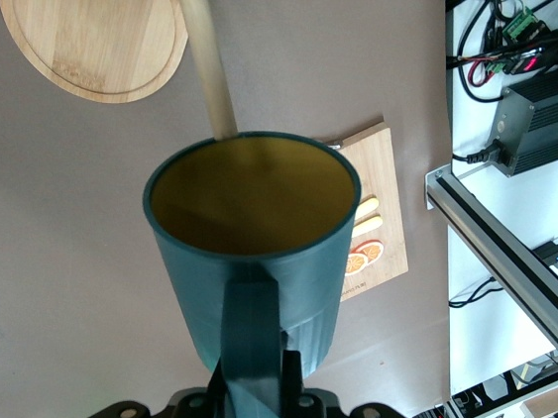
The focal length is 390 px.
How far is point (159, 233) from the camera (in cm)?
12.8
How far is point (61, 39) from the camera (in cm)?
31.1
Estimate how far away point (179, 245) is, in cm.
12.4
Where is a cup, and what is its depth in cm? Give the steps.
Location: (251, 212)
Endpoints: (231, 139), (315, 367)
Apparent span = sqrt((315 - 231)^2 + (367 - 139)^2) = 243 px
Physical span ≈ 11.2 cm
Depth = focal length * physical span / apparent span = 390 * 11.2 / 243 = 18.0 cm
